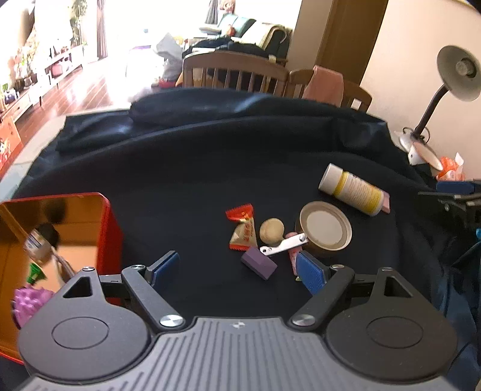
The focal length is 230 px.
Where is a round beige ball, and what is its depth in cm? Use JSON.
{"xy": [271, 230], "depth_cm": 25.5}
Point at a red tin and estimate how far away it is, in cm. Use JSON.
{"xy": [108, 229], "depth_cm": 19.5}
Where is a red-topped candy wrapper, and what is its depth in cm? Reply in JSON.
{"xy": [242, 230], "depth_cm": 25.9}
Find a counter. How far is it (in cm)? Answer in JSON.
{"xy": [186, 180], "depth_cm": 31.2}
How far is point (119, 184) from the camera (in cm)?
28.7
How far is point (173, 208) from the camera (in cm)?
28.1
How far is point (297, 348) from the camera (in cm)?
4.6
